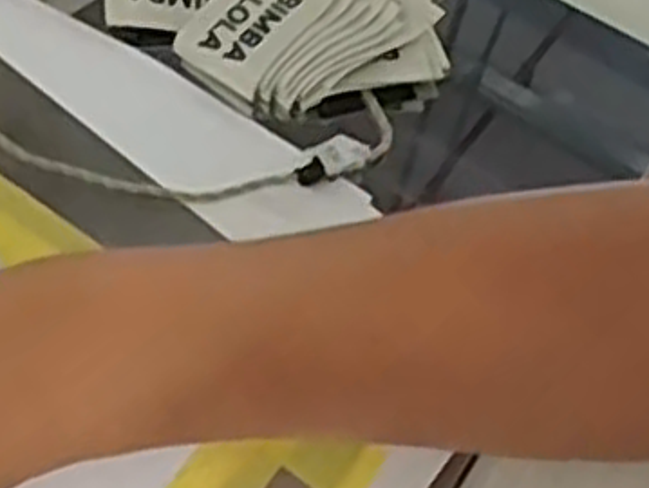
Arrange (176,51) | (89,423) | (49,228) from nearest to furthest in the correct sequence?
(89,423) → (49,228) → (176,51)

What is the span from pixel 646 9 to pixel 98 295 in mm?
307

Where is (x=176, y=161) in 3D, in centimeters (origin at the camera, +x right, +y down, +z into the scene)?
(-5.3, -2.9, 41.7)

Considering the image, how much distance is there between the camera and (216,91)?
437 millimetres

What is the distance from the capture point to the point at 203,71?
1.442ft

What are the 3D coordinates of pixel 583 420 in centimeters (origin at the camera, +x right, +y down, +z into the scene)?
(7.2, 4.9, 33.4)

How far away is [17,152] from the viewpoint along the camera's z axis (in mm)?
410

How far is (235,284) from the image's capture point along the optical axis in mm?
303

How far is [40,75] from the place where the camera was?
435 mm

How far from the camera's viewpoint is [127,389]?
28.5 cm

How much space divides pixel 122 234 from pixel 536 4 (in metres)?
0.194

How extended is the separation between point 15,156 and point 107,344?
0.477ft

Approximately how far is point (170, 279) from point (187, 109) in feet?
0.471

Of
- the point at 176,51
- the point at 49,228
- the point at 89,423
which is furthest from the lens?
the point at 176,51

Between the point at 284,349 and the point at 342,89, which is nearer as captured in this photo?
the point at 284,349

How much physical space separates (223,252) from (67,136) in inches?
5.22

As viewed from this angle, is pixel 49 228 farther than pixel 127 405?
Yes

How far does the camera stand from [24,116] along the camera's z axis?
0.424 meters

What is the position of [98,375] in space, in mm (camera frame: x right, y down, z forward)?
(-54, 31, 284)

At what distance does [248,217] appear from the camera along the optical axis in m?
0.411

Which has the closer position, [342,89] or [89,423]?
[89,423]

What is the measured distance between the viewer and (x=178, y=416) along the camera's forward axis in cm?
29.0

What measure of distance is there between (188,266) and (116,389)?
0.039 metres
